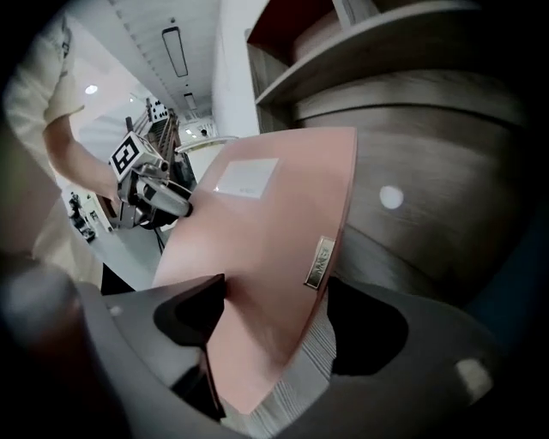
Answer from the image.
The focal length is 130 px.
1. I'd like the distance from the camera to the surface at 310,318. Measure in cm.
6.4 centimeters from the camera.
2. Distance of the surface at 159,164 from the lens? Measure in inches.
7.2 inches.
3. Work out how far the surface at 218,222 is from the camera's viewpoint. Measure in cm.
Roughly 11.8 centimeters from the viewpoint.
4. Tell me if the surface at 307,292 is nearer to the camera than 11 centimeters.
yep
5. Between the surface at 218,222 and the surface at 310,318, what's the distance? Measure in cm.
I'd say 10.7 centimeters.
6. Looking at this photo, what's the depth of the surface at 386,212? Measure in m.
0.220 meters or so.
